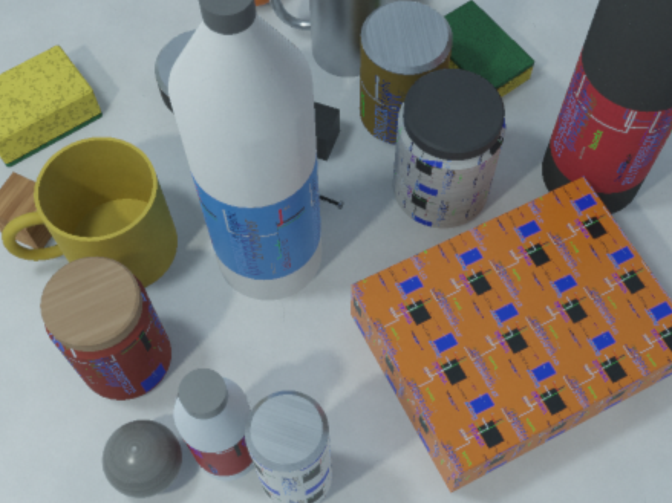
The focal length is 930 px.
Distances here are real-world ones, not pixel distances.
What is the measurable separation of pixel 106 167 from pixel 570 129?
1.217 feet

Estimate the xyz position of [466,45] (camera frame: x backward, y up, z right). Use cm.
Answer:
(-85.2, 18.8, 11.9)

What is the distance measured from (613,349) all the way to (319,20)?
1.230 ft

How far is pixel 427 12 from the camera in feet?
2.50

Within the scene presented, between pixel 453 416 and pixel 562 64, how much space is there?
38.6cm

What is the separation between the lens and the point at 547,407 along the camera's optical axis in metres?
0.66

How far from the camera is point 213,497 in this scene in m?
0.70

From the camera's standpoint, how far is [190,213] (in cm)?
80.7

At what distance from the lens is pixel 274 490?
2.073 feet

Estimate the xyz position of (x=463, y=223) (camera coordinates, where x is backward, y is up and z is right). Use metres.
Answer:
(-0.791, 0.023, 0.108)

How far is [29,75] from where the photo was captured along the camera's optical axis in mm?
822

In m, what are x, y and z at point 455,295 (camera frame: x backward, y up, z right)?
(-0.703, -0.034, 0.091)

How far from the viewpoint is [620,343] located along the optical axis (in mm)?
684

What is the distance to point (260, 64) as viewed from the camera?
0.54 meters

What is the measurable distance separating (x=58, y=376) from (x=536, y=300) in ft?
1.24

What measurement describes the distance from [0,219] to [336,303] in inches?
10.91

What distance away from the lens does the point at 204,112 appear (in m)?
0.56
